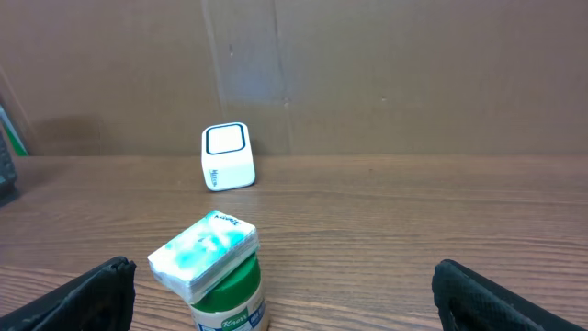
Please tell me the depth of point (545,31) as seen from the camera.
The range from the camera to point (545,31) is 0.460 meters.
Please tell me the depth of point (491,226) as seen from the camera.
The range from the camera to point (491,226) is 0.376 meters.
Please tell me the depth of point (37,225) as seen from the camera.
The range from the camera to point (37,225) is 0.495 meters.
Please tell me the depth of point (517,185) as seen from the camera.
The range from the camera to point (517,185) is 0.457 meters.
Please tell me the depth of point (220,89) as seen from the camera.
The range from the camera to point (220,89) is 0.637 meters.
Please tell me the depth of point (449,312) as seen from the camera.
The range from the camera to point (449,312) is 0.086 meters.
